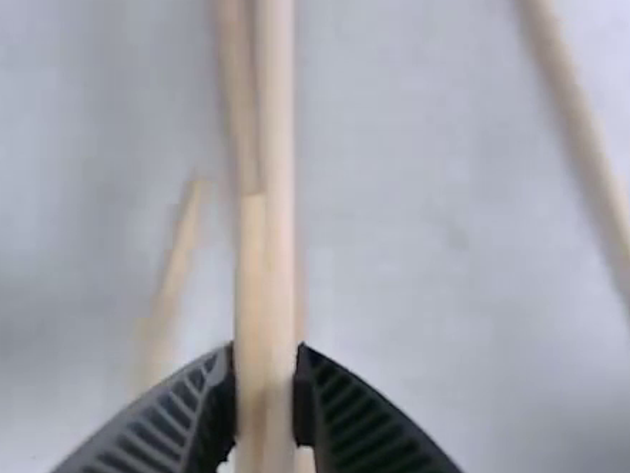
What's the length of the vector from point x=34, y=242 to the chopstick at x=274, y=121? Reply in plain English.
86 millimeters
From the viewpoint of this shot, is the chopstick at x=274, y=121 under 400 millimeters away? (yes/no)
Yes
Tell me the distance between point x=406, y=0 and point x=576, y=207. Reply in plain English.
Somewhere around 82 millimeters.
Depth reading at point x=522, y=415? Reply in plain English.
I'd estimate 218 millimeters.
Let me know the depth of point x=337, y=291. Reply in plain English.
It's 209 millimeters away.
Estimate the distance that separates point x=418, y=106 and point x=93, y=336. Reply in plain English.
Estimated: 128 millimeters.
